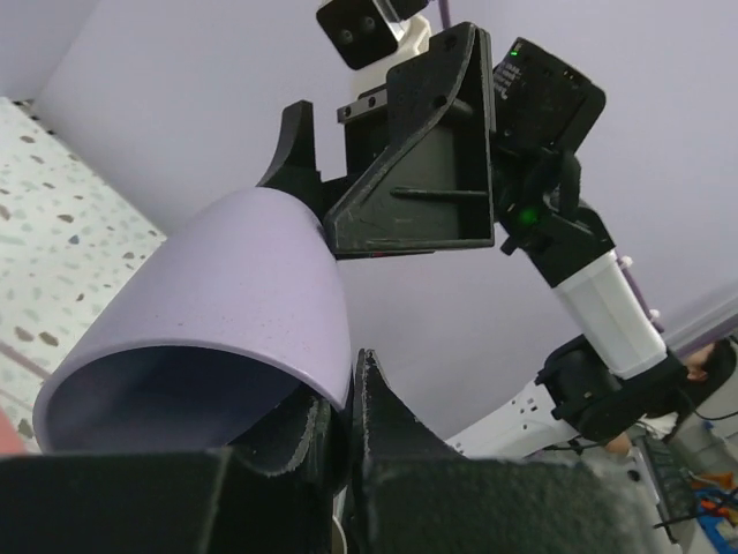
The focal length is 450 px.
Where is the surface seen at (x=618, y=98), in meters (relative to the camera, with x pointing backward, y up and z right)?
(-0.642, 0.262, 0.350)

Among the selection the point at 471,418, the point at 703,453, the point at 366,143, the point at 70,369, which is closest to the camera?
the point at 70,369

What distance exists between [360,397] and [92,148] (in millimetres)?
840

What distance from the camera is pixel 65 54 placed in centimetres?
69.4

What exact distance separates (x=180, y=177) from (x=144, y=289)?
72.5 centimetres

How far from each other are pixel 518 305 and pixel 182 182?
0.618m

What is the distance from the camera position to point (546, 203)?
0.309 m

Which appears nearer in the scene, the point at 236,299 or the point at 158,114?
the point at 236,299

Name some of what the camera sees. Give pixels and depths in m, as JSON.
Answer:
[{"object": "lavender cup", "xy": [220, 294], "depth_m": 0.105}]

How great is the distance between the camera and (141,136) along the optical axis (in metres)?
0.735

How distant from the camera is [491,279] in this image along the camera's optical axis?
0.781 metres

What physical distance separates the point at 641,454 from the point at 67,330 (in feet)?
2.672

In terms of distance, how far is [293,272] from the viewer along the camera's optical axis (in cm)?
12.6

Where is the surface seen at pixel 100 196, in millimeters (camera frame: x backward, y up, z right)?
(-680, 128, -421)

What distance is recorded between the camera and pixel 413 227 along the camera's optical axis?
186 mm

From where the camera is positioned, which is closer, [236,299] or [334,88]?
[236,299]

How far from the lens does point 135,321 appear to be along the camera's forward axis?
97 mm

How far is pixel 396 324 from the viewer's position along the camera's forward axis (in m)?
0.834
